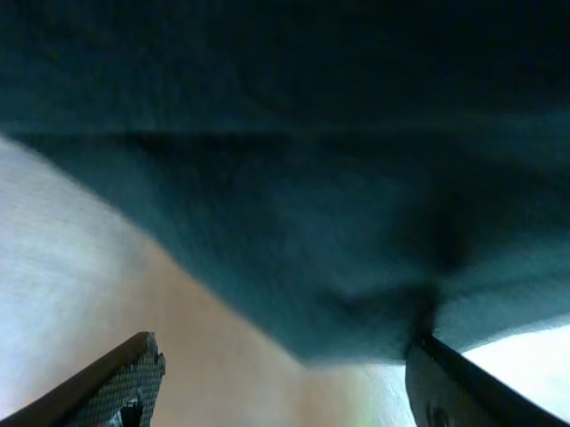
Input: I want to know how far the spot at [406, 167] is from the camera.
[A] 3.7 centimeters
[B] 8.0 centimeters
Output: [B] 8.0 centimeters
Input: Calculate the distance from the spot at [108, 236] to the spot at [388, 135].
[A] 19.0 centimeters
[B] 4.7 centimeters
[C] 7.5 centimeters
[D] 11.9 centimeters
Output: [C] 7.5 centimeters
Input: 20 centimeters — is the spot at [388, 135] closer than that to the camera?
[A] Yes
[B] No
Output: [A] Yes
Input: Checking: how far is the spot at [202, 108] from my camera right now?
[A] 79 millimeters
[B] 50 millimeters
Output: [A] 79 millimeters
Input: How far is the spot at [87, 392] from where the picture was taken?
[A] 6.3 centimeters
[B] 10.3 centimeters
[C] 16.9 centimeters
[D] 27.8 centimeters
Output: [A] 6.3 centimeters
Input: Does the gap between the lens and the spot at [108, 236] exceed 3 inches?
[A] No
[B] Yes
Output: [B] Yes
